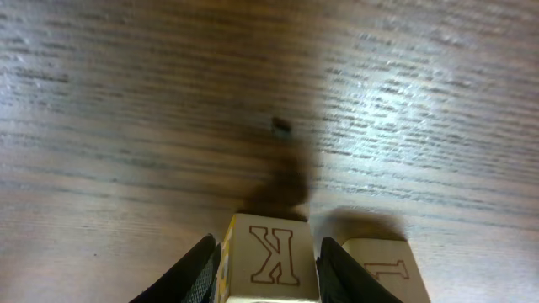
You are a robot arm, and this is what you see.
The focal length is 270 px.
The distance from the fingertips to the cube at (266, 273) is 0.9cm.
